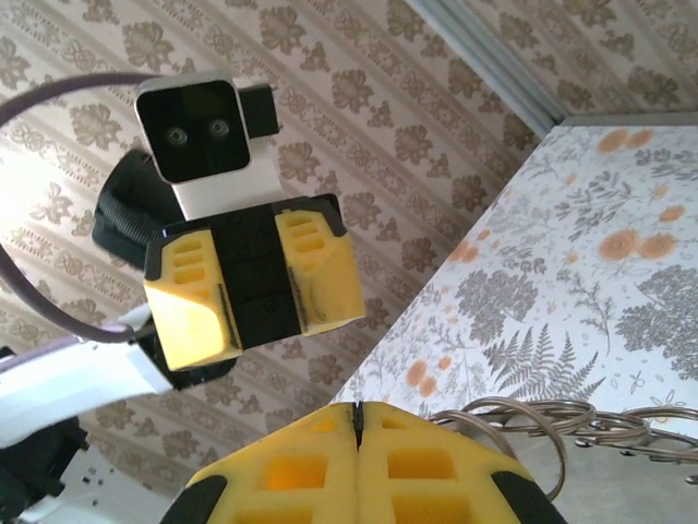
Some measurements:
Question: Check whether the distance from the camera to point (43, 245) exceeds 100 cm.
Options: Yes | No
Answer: No

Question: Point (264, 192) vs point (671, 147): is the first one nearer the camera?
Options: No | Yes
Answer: Yes

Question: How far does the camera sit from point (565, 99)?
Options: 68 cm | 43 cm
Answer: 68 cm

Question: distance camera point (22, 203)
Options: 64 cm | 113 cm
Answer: 64 cm

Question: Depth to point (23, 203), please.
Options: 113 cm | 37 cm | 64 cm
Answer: 64 cm

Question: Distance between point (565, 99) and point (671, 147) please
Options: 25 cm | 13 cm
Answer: 25 cm

